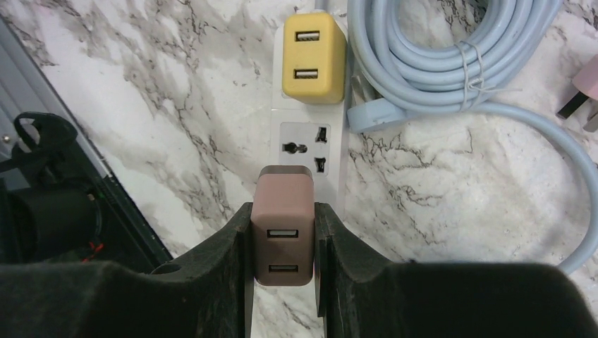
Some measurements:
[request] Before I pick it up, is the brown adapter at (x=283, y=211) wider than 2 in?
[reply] Nope
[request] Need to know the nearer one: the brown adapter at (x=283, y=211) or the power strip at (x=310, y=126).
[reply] The brown adapter
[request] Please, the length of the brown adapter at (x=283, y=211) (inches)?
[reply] 2.0 in
